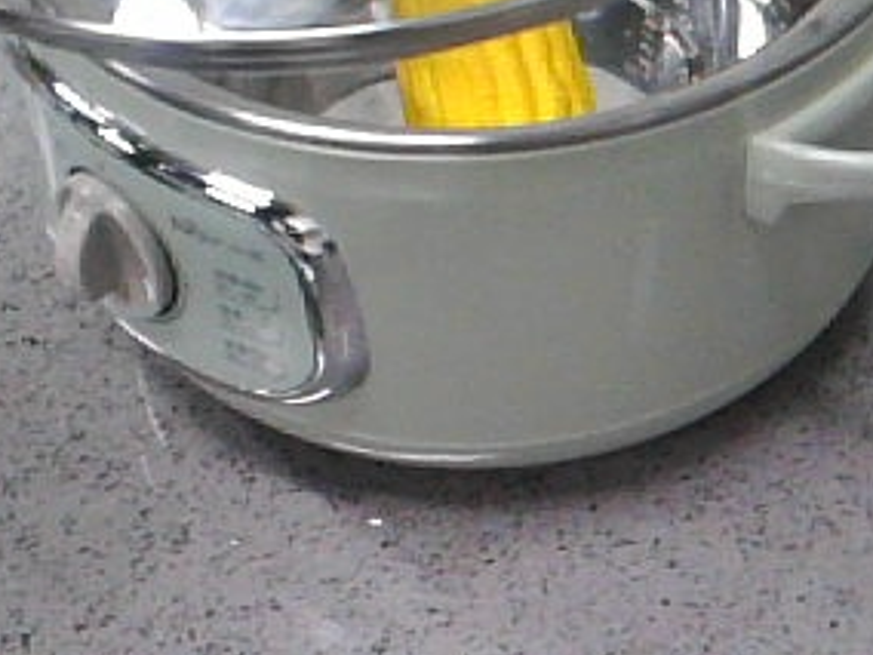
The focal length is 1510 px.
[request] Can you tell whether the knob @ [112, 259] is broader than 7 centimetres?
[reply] no
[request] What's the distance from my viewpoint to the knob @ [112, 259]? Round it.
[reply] 36 centimetres
